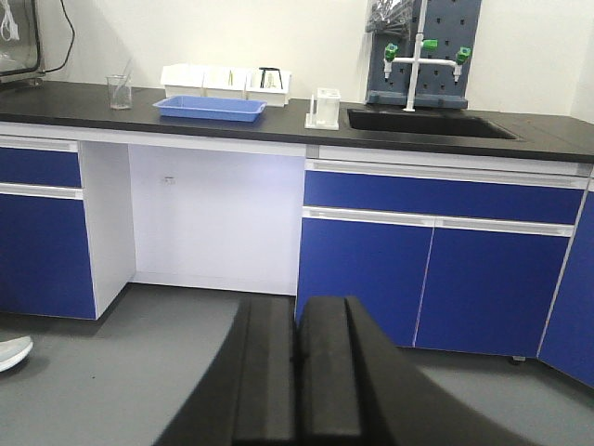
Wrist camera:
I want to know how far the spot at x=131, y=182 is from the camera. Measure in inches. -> Around 68.6 inches
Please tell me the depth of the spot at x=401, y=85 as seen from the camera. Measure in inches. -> Around 73.5 inches
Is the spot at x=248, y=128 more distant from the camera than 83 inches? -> No
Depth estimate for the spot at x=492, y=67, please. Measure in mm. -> Around 1856 millimetres
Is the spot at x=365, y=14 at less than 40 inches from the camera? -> No
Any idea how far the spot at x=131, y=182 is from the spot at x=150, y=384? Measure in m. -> Around 0.741 metres
